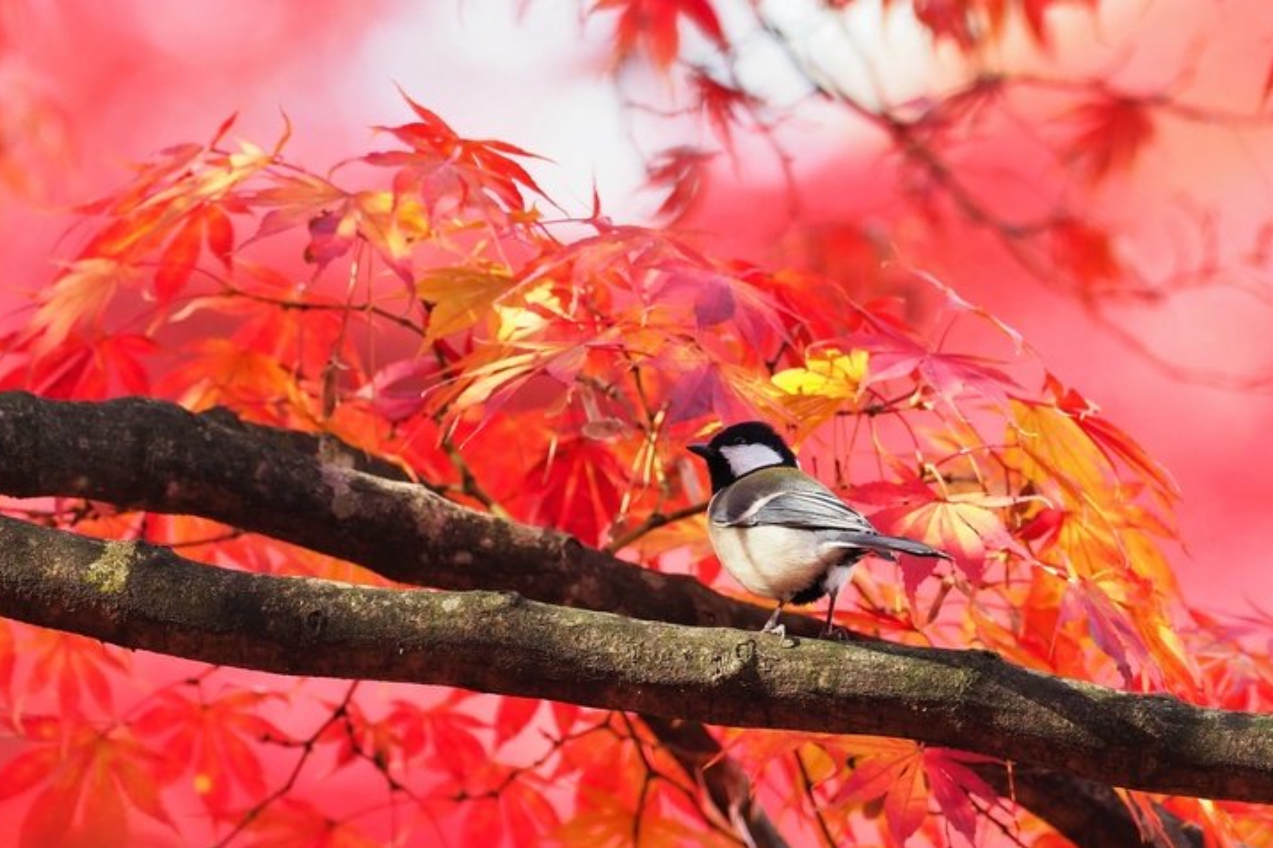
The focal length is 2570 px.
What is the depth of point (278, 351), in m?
1.217
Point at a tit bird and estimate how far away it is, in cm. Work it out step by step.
Location: (784, 523)
Edge pixels: (692, 445), (848, 576)
Size in pixels = √((848 - 692)² + (576 - 445)²) = 204 px
True size ≈ 8.2 cm
Distance = focal length × true size / size in pixels = 2570 × 8.2 / 204 = 103.3 cm
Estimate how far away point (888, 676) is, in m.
0.892
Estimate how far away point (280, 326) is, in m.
1.219
